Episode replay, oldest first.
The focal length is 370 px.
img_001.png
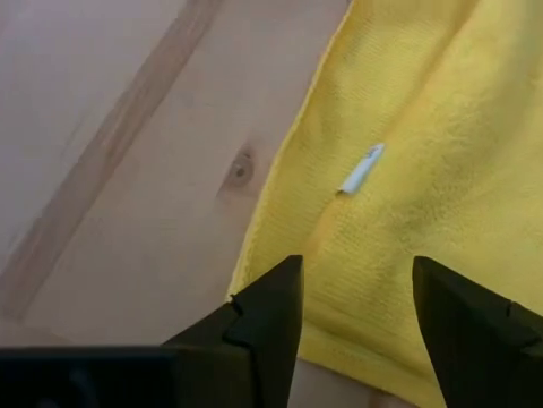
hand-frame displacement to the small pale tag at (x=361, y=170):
0 cm to the right, 2 cm up, 3 cm forward
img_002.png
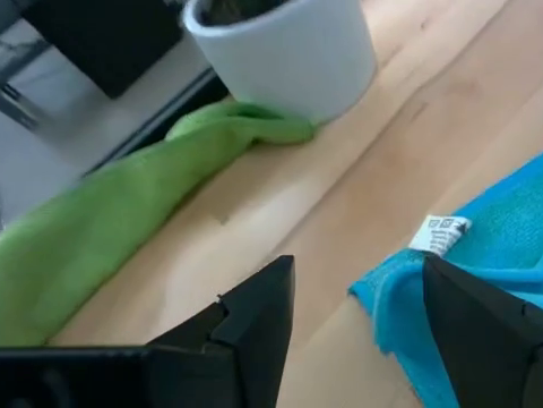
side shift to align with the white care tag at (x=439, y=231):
4 cm to the right
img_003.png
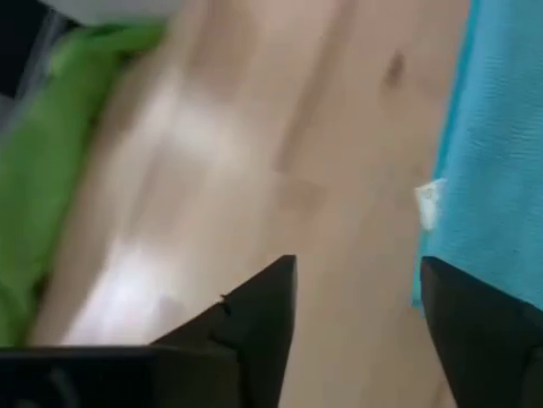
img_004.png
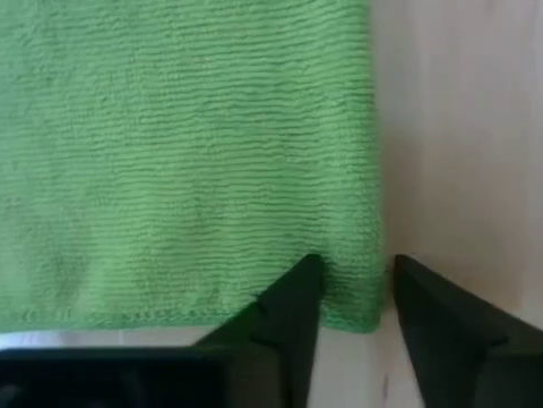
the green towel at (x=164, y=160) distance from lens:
11 cm
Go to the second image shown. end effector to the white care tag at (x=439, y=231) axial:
5 cm
